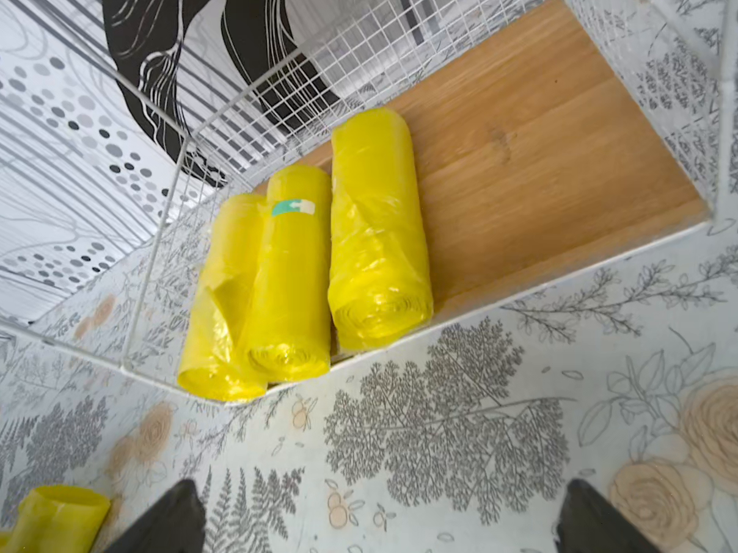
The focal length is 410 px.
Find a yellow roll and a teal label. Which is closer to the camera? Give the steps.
Yellow roll: pixel (380, 274), depth ~ 19.6 cm
Teal label: pixel (294, 205), depth ~ 26.4 cm
Depths: 19.6 < 26.4
Answer: yellow roll
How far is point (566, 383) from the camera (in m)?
0.183
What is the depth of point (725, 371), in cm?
15.5
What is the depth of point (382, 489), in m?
0.206
